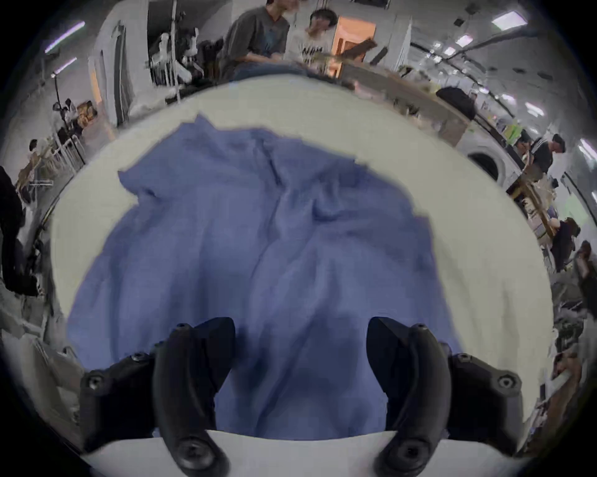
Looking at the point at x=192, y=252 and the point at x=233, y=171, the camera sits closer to the point at x=192, y=252.
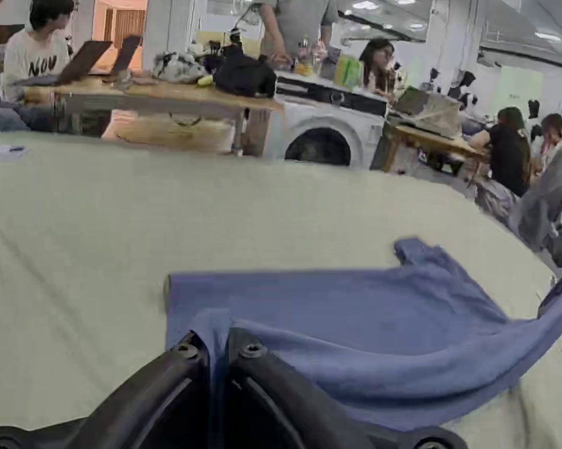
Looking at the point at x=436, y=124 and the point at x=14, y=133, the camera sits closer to the point at x=14, y=133.
